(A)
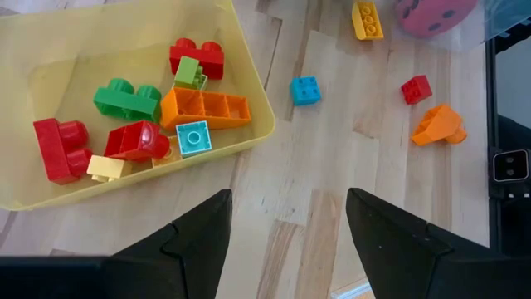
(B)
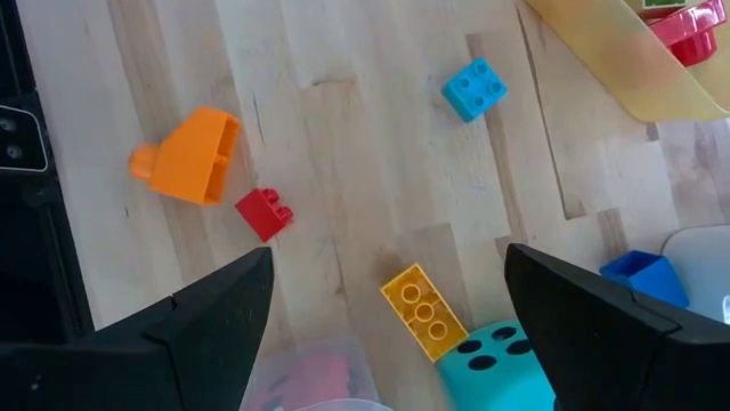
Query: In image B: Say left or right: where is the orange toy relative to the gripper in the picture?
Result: left
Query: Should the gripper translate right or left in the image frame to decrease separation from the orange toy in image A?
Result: right
